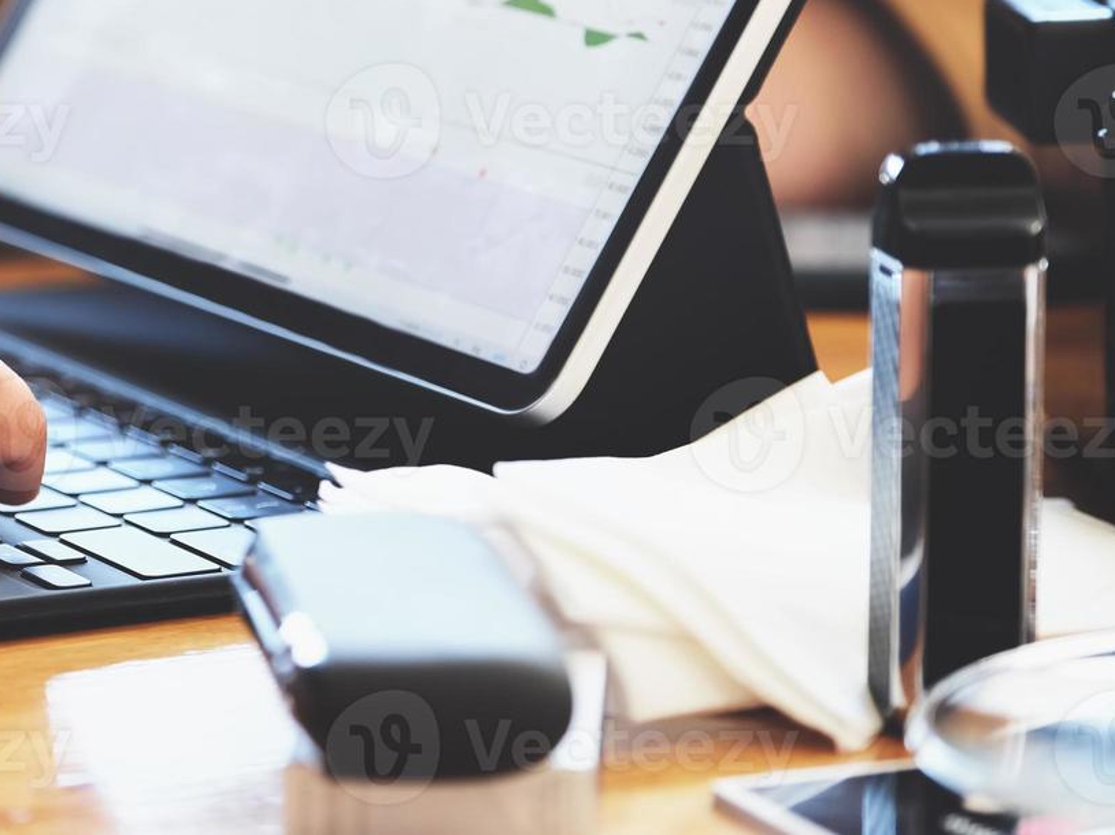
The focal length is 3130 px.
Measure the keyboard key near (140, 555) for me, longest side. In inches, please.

1.1 inches

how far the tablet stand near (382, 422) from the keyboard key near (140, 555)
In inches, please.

3.5 inches

